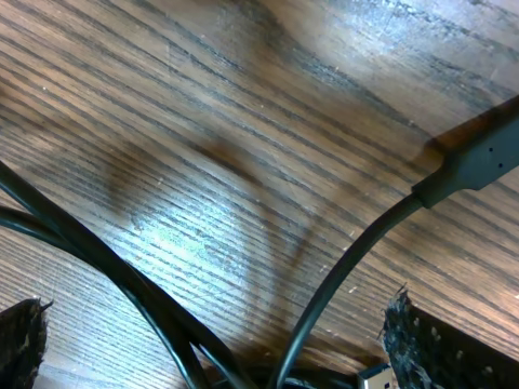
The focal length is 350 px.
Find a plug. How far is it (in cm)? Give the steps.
Pixel: (513, 141)
Edges: (481, 133), (507, 171)
Size in pixels = √((507 − 481)² + (171 − 133)²) = 46 px
Real size ≈ 1.2 cm
Depth = focal length × real size / size in pixels = 350 × 1.2 / 46 = 9.1 cm
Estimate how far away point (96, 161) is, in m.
0.110
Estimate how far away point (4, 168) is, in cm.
8.7
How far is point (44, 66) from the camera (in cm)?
10.0
